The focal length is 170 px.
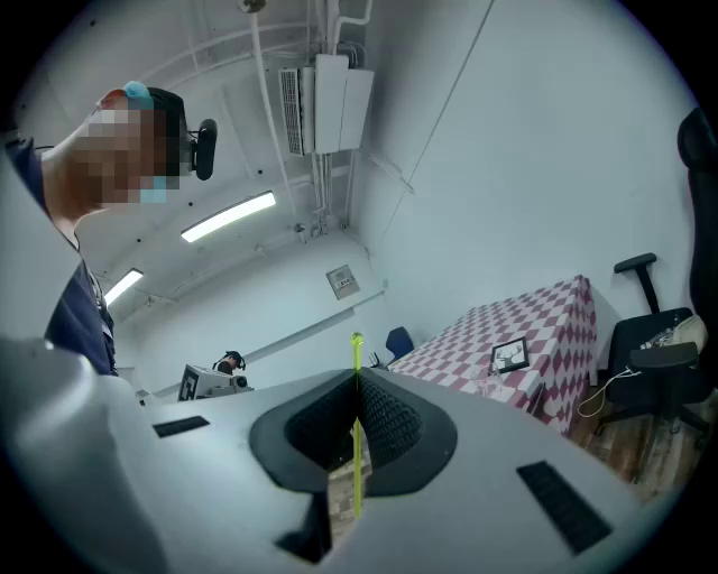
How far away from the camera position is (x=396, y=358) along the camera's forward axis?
2.442m

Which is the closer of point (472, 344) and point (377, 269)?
point (472, 344)

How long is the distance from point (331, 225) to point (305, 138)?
2.012 meters

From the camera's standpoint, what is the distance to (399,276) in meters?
2.544

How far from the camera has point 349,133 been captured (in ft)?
4.668

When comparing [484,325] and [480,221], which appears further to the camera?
[480,221]

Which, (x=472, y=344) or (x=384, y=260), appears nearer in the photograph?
(x=472, y=344)

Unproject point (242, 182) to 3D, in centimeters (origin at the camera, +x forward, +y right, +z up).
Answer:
(180.5, -155.8, 138.0)

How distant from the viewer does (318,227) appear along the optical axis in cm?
311.1

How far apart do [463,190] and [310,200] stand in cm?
236.1

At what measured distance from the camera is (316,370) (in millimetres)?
2675

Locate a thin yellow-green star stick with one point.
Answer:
(356,448)

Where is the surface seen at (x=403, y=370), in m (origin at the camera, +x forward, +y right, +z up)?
(1.015, 0.289, -0.560)

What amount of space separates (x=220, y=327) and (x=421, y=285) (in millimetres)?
3435

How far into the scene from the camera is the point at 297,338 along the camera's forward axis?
2772 millimetres

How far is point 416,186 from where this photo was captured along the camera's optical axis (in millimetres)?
1461

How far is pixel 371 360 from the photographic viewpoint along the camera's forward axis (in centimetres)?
269.9

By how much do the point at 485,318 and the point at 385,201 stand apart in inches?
68.75
